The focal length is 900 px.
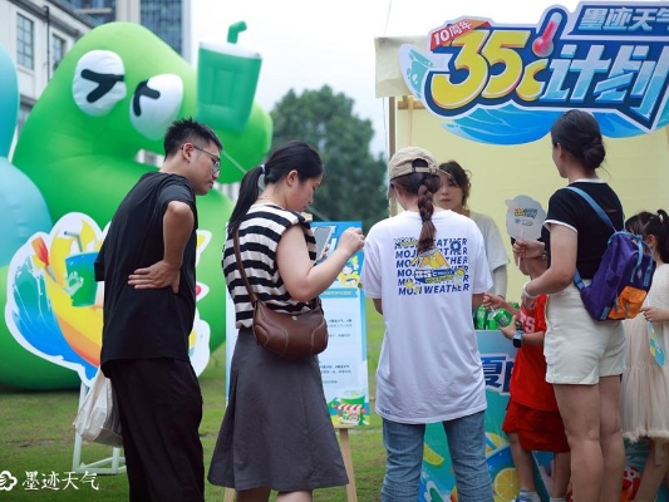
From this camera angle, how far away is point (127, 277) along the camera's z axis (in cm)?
289

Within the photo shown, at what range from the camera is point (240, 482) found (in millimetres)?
2604

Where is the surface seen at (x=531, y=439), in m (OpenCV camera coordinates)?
(0.79, 0.75, 3.58)

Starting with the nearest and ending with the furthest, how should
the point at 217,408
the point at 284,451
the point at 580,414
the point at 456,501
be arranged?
the point at 284,451
the point at 580,414
the point at 456,501
the point at 217,408

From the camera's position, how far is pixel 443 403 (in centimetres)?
285

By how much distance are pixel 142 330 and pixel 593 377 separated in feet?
4.92

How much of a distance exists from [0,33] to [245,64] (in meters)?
2.80

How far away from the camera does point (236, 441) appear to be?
2.64 meters

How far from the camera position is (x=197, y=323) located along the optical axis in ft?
15.3

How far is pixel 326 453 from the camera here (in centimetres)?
261

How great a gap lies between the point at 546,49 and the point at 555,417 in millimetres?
1538

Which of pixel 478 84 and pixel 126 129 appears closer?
pixel 478 84

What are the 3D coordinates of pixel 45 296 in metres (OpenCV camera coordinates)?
(-1.50, 0.24, 4.71)

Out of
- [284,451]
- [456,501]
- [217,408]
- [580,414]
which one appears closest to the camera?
[284,451]

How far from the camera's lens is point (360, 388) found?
161 inches

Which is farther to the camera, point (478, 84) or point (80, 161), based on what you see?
point (80, 161)

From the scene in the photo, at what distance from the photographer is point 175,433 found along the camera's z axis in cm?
289

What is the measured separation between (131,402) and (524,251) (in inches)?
59.7

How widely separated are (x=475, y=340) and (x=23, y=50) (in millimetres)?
10539

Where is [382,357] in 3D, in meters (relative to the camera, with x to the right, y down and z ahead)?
(0.16, 0.35, 2.97)

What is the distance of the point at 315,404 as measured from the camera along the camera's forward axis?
8.63ft

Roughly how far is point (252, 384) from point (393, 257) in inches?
24.9

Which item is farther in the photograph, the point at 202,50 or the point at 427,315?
the point at 202,50
